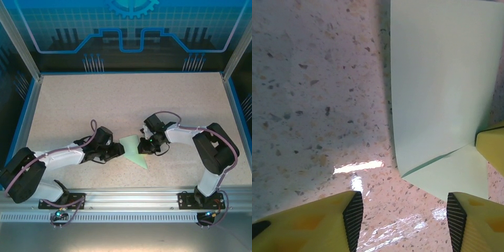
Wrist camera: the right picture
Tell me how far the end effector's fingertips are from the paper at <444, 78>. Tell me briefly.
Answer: 3.2 inches away.
